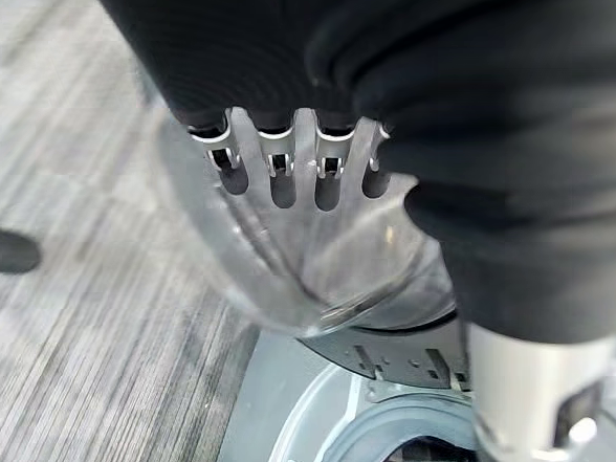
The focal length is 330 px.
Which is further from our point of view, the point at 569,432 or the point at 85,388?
the point at 85,388

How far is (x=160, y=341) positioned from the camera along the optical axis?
551mm

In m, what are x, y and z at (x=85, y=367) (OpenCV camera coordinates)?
(-0.336, 0.206, 0.492)

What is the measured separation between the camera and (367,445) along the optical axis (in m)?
0.374

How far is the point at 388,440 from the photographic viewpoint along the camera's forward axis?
0.364 metres

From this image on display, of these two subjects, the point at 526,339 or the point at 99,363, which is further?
the point at 99,363

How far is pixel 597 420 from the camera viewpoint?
0.744 ft

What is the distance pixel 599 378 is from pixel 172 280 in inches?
23.70

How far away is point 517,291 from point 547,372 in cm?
1.9

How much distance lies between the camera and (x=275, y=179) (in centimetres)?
17.6

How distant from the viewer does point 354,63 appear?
62 mm

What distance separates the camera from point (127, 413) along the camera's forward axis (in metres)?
0.506

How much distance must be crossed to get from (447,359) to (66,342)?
1.723 ft

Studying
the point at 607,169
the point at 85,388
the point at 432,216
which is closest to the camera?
the point at 607,169

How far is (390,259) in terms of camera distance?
0.261 m

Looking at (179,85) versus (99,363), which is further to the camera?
(99,363)

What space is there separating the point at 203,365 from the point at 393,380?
0.374 metres

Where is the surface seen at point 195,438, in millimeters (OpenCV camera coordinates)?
(-191, 352, 548)

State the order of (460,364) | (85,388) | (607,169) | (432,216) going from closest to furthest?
(607,169)
(432,216)
(460,364)
(85,388)

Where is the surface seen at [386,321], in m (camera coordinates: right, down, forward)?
(0.072, 0.084, 0.301)

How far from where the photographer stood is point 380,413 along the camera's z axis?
14.18 inches

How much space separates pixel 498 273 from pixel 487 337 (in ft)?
0.056

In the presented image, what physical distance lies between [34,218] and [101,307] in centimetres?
16.6
